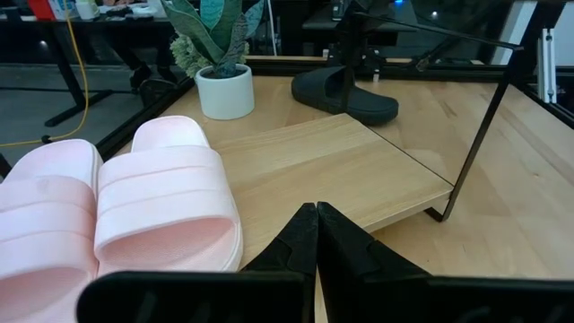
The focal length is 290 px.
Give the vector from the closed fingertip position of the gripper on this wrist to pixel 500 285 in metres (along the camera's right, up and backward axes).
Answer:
(0.015, 0.005, 0.075)

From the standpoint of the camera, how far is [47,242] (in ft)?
0.59

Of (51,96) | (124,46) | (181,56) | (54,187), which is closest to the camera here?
(54,187)

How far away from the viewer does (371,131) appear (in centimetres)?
38.7

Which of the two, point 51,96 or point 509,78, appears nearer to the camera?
point 509,78

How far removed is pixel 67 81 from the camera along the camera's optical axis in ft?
8.88

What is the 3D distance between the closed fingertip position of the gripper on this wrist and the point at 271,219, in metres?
0.16

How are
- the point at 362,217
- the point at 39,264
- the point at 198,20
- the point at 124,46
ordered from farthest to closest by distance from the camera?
the point at 124,46, the point at 198,20, the point at 362,217, the point at 39,264

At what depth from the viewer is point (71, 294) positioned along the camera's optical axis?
187 mm

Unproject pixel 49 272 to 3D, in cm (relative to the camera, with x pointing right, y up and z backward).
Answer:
(-14.7, -6.6, -17.6)

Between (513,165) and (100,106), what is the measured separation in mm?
3265

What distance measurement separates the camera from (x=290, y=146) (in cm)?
36.2

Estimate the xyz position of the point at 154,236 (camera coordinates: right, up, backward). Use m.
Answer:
(-0.094, -0.050, -0.200)

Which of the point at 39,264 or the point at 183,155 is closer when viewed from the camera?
the point at 39,264

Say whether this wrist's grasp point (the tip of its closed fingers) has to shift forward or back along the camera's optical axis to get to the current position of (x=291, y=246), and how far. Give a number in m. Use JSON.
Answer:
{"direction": "back", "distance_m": 0.040}

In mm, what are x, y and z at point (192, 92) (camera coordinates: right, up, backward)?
(-215, 158, -640)

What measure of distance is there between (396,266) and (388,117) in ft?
1.49

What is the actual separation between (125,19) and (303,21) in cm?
158.6

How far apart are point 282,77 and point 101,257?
59.6 cm

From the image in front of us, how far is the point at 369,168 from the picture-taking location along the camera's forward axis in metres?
0.32

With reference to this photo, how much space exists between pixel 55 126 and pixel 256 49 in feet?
7.86

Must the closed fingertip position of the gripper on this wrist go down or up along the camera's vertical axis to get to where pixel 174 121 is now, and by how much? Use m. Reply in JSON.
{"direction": "up", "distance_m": 0.070}

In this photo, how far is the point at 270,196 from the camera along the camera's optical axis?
288mm

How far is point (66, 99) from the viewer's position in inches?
117.14

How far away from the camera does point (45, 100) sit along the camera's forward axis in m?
2.94

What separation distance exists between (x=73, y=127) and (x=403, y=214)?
2927mm
